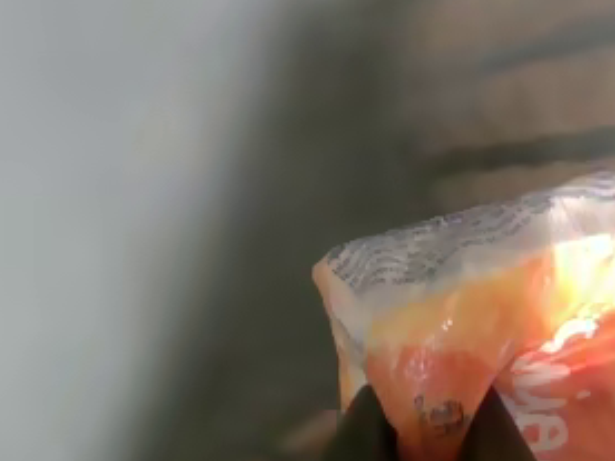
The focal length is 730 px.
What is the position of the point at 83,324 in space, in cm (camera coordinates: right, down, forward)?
(-7.0, 2.9, 24.7)

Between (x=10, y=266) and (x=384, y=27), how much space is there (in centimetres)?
15.6

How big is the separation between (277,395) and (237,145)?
0.299 feet

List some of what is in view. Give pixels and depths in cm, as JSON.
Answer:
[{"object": "orange packet", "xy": [589, 350], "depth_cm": 10.1}]

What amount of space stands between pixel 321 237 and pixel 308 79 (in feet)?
0.20

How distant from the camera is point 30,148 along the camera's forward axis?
0.790 ft

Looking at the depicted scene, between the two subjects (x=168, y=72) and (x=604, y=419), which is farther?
(x=168, y=72)

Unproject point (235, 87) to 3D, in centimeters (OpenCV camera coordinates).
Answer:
(-2.6, -5.3, 27.0)

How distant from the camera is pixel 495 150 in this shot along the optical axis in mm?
261

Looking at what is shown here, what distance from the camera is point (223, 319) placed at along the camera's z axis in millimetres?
266

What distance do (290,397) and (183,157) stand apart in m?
0.09

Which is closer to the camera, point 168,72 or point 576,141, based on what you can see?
point 576,141

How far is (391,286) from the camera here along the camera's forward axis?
0.313ft

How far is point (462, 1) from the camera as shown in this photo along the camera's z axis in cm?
24.5

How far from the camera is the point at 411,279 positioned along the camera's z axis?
9.6cm

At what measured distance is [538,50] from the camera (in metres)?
0.23

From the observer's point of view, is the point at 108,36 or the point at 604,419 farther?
the point at 108,36

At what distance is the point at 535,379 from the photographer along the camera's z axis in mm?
101
